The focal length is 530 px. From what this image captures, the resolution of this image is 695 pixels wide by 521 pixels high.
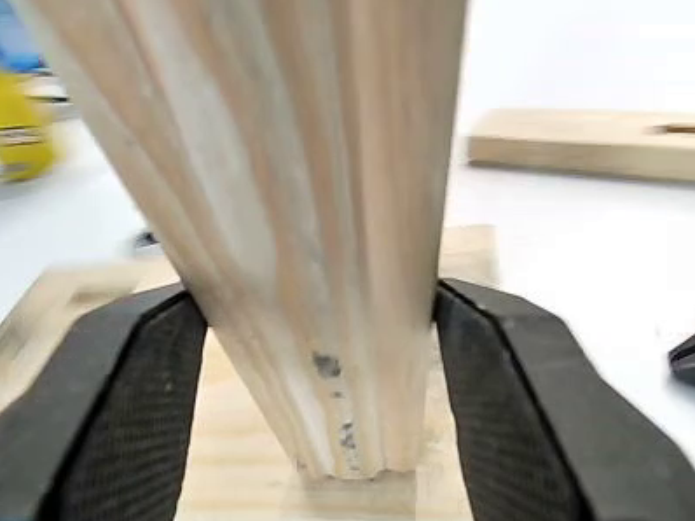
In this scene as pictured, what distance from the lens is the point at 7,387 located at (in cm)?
21.5

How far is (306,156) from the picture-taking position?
2.37 inches

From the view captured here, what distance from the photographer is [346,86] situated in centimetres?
5.5

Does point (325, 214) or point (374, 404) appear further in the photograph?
point (374, 404)

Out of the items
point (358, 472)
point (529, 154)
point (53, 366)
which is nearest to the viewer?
point (53, 366)

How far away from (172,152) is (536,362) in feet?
0.164

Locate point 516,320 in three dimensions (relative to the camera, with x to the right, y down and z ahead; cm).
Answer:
(2.3, 0.8, 7.3)

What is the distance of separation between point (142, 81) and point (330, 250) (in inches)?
1.24

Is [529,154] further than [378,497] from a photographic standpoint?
Yes

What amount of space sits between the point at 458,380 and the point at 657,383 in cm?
11.7

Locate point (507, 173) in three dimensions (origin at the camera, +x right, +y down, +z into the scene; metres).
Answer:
(0.078, -0.043, 0.266)

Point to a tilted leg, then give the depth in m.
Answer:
[269, 63], 0.052 m

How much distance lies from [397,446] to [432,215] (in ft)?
0.253

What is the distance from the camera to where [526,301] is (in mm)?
80

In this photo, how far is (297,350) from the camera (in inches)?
3.66

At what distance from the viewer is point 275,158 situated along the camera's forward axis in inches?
2.37

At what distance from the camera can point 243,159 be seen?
0.198ft

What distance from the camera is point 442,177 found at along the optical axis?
68 mm
